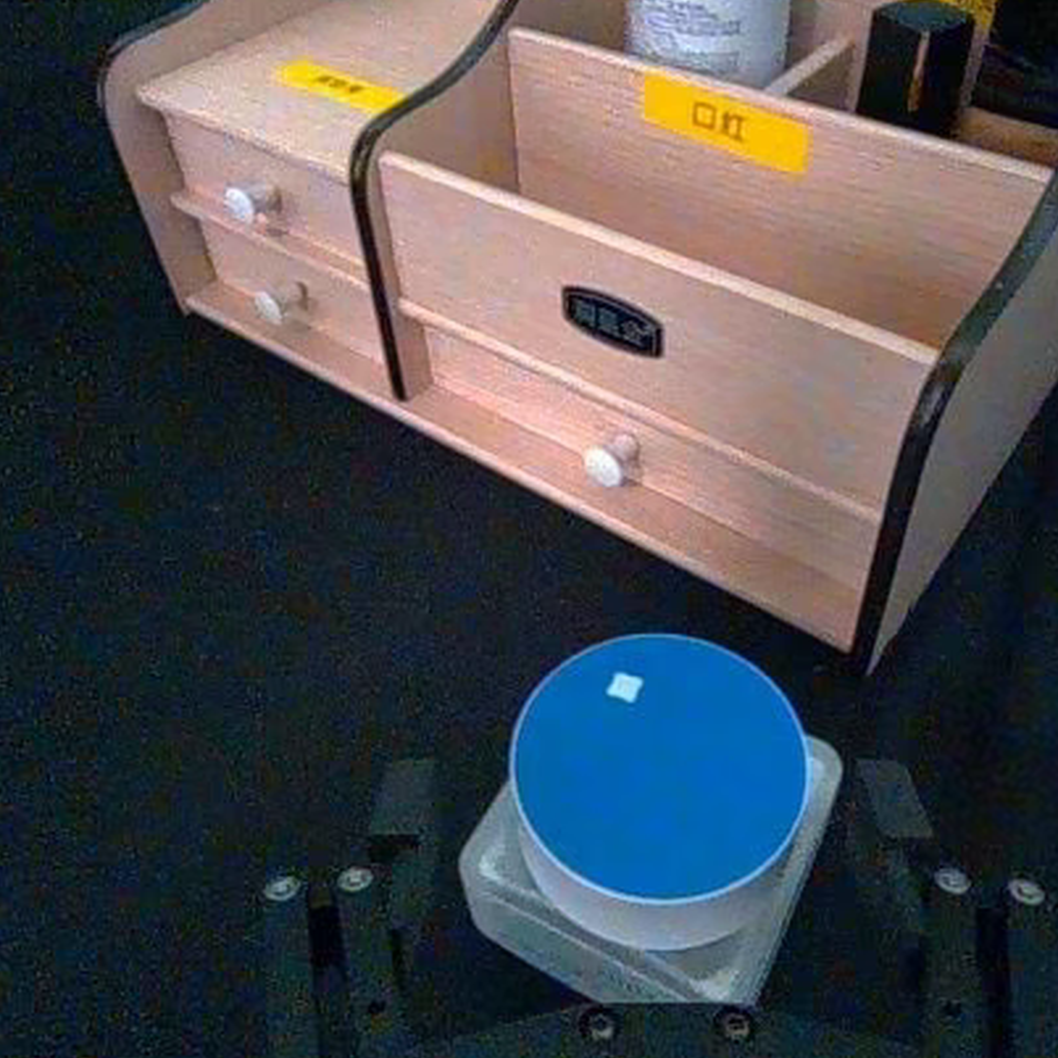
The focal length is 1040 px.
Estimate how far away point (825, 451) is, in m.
0.24
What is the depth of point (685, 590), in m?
0.28
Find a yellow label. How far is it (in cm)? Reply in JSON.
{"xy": [682, 109], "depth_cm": 27.7}
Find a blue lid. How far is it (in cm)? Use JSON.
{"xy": [659, 754], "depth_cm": 18.5}
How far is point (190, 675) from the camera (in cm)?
27.0
